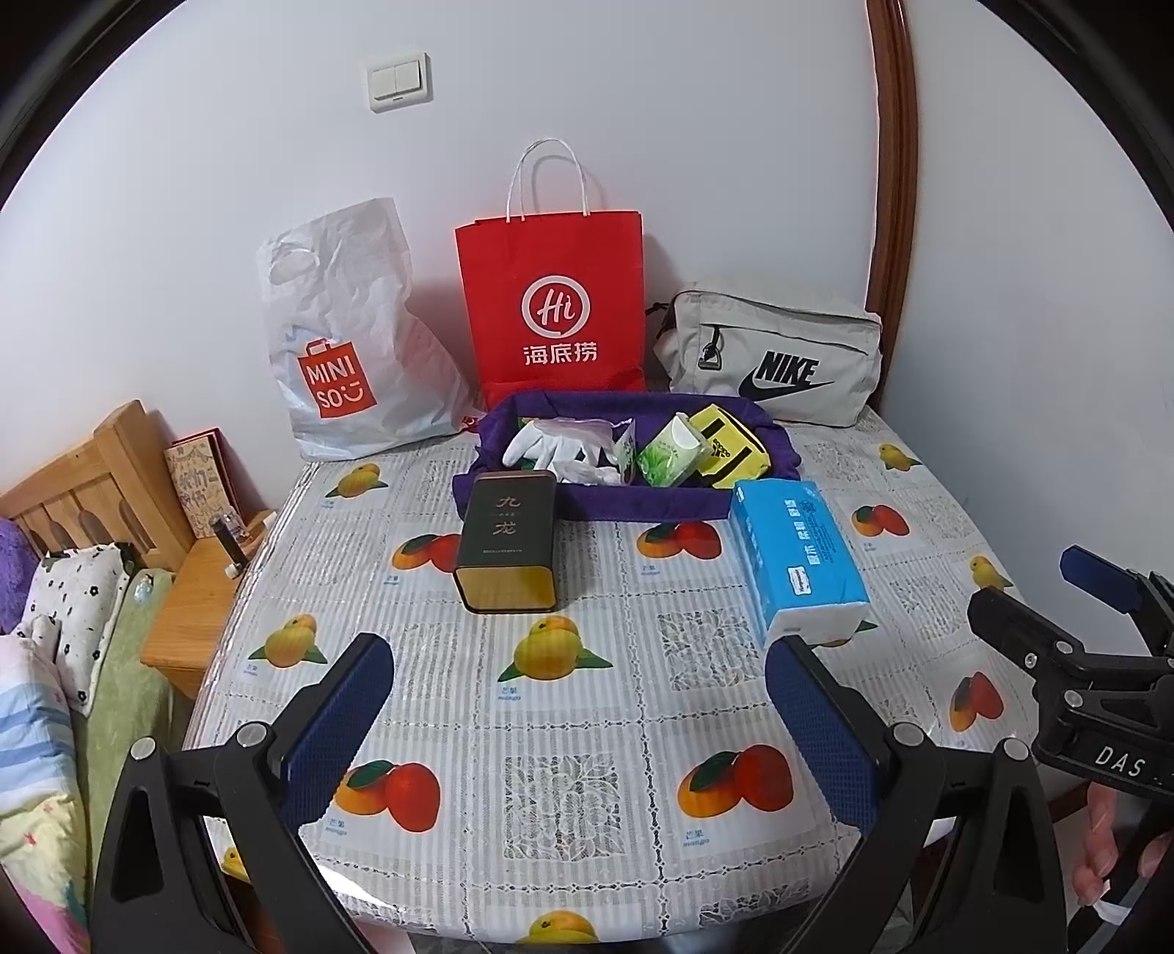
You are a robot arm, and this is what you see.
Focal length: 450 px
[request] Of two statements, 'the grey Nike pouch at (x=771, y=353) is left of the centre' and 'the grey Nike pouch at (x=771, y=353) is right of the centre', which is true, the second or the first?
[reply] The second
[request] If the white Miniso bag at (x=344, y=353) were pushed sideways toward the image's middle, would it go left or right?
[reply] Right
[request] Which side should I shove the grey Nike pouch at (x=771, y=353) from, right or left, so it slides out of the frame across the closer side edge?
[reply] Left
